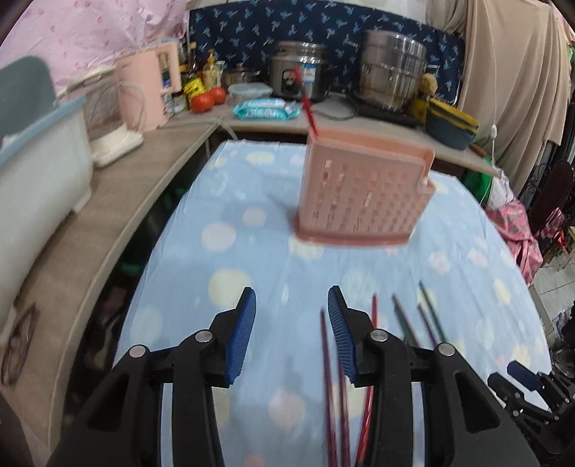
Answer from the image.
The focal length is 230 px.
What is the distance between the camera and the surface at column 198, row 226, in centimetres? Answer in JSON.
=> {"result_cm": 32.1}
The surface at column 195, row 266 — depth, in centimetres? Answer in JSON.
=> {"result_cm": 27.5}
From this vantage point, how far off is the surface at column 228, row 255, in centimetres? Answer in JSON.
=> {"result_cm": 29.1}
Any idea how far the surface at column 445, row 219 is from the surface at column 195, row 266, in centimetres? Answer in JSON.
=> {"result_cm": 45.9}
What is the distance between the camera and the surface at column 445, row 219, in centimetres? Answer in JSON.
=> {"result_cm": 39.2}
